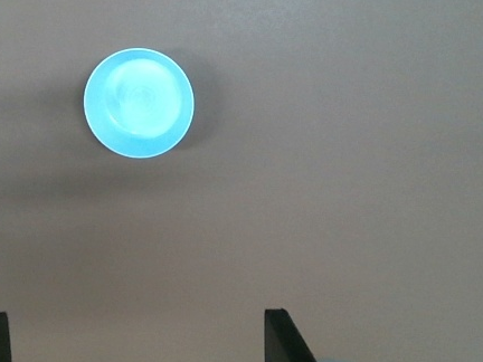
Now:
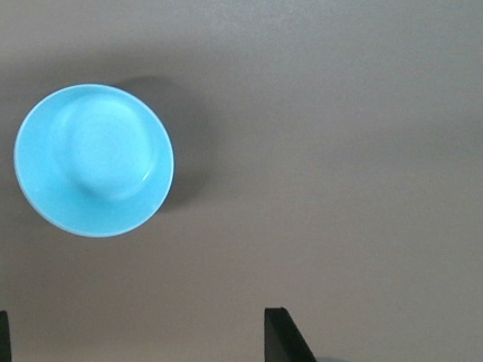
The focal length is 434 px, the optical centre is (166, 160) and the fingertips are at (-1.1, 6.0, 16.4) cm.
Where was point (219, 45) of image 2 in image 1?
[229, 28]
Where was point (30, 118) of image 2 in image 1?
[95, 73]
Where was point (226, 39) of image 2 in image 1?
[234, 25]
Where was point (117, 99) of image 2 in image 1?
[156, 63]
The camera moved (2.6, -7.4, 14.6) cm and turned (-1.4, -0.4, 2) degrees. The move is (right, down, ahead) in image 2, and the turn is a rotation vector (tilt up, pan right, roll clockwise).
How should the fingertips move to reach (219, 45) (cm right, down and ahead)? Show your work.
In image 1: (229, 28)
Lens distortion: small
Without the rotation = (229, 28) rotated by (1.4, 0.4, -2) degrees = (228, 14)
Shift in y = 14 - 45 = -31 px
Pixels from centre = 14 - 160 = -146 px
Depth = (focal length × move down - pixels from centre × move ahead) / shift = (434 × (-7.4) - (-146) × 14.6) / (-31) = (-3211.6 - (-2131.6)) / (-31) = -1080 / (-31) = 34.8 cm
Right of the camera = (x - centre x) × depth / focal length = (219 - 166) × 34.8 / 434 = 4.2 cm
Down from the camera = (y - centre y) × depth / focal length = (45 - 160) × 34.8 / 434 = -9.2 cm
From the fingertips = (right, down, depth) - fingertips = (4.2, -9.2, 34.8) - (-1.1, 6.0, 16.4) = (5.3, -15.2, 18.4) cm
Would the fingertips close on that exact spot? no
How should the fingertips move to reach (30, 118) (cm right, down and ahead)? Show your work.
In image 1: (95, 73)
Lens distortion: small
Without the rotation = (95, 73) rotated by (1.4, 0.4, -2) degrees = (95, 65)
Shift in x = 95 - 30 = 65 px
Pixels from centre = 95 - 166 = -71 px
Depth = (focal length × move right - pixels from centre × move ahead) / shift = (434 × 2.6 - (-71) × 14.6) / 65 = (1128.4 - (-1036.6)) / 65 = 2165 / 65 = 33.3 cm
Right of the camera = (x - centre x) × depth / focal length = (30 - 166) × 33.3 / 434 = -10.4 cm
Down from the camera = (y - centre y) × depth / focal length = (118 - 160) × 33.3 / 434 = -3.2 cm
From the fingertips = (right, down, depth) - fingertips = (-10.4, -3.2, 33.3) - (-1.1, 6.0, 16.4) = (-9.3, -9.2, 16.9) cm
Would the fingertips close on that exact spot? no
